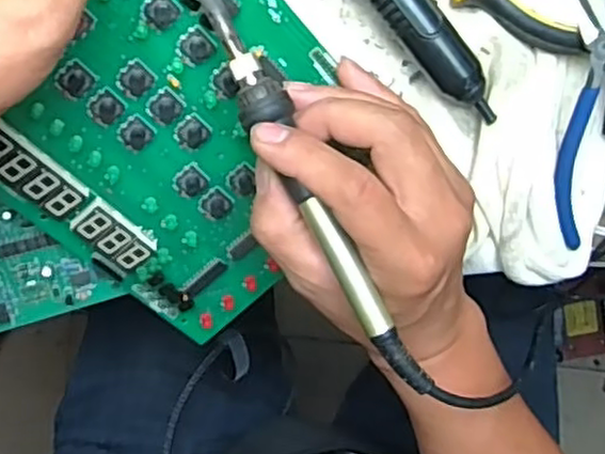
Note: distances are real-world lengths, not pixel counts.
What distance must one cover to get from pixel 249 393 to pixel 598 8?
36.2 centimetres

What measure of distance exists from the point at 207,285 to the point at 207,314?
0.057 ft

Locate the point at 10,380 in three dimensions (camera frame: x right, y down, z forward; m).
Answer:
(-0.442, 0.233, 1.124)

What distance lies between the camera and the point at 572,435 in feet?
3.612

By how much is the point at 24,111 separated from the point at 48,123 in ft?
0.037

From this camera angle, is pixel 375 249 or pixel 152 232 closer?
pixel 375 249

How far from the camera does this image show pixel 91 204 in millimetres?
354

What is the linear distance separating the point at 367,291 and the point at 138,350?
0.287m

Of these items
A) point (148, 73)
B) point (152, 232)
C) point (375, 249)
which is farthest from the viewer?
point (152, 232)

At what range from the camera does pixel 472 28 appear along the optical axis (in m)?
0.372

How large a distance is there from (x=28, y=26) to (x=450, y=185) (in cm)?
17.5

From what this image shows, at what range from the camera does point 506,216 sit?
378 millimetres

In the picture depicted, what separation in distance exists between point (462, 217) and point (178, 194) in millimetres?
142

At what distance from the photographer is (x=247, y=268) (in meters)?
0.396

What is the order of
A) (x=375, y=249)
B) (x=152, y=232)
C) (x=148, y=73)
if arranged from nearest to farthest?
1. (x=375, y=249)
2. (x=148, y=73)
3. (x=152, y=232)

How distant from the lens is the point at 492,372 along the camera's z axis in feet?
1.236

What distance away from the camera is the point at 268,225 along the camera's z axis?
0.314 meters

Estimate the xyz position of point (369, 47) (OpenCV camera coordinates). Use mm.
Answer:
(36, -94, 378)

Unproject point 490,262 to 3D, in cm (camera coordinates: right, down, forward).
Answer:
(10.6, 2.0, 40.1)

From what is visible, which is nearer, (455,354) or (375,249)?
(375,249)

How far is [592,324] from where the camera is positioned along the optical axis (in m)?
0.976

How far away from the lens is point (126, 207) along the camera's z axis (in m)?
0.363
